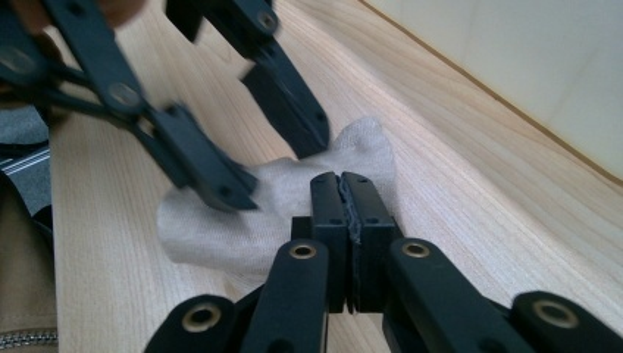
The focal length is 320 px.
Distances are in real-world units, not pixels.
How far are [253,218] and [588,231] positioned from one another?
13.1cm

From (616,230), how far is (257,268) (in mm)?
139

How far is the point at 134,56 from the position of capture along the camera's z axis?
9.74 inches

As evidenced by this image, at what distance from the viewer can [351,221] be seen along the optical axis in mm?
74

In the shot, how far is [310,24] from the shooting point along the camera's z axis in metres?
0.24

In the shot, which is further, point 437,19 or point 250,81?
point 437,19

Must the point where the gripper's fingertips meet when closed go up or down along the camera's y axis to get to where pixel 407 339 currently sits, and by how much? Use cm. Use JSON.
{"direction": "down", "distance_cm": 2.4}

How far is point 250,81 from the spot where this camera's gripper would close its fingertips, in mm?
56

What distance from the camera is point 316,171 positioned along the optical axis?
0.330 ft

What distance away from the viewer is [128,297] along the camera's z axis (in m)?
0.13

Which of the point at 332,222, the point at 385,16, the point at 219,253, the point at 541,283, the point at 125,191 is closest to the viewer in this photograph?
the point at 332,222

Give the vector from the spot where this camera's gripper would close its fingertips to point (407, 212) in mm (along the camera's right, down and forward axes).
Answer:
(34, 9, 28)

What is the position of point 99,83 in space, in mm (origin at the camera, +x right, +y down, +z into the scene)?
(-57, -25, 85)

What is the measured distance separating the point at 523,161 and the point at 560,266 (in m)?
0.05

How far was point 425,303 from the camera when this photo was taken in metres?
0.05

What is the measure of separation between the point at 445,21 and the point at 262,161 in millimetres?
128

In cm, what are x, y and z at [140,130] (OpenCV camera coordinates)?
(-4.9, -1.3, 9.2)

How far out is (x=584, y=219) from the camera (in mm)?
129

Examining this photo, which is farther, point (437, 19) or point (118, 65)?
point (437, 19)

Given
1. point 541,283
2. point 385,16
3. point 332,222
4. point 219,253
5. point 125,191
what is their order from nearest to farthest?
point 332,222
point 219,253
point 541,283
point 125,191
point 385,16

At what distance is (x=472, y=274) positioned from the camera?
4.80 inches

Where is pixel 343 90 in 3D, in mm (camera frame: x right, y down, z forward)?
(19, -52, 193)

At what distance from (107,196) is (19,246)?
0.07 meters

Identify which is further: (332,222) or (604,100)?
(604,100)

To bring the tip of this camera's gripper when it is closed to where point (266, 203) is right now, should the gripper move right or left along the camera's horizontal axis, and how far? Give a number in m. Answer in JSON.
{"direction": "left", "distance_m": 0.023}

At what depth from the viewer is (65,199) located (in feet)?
0.56

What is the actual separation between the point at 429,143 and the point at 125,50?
244 millimetres
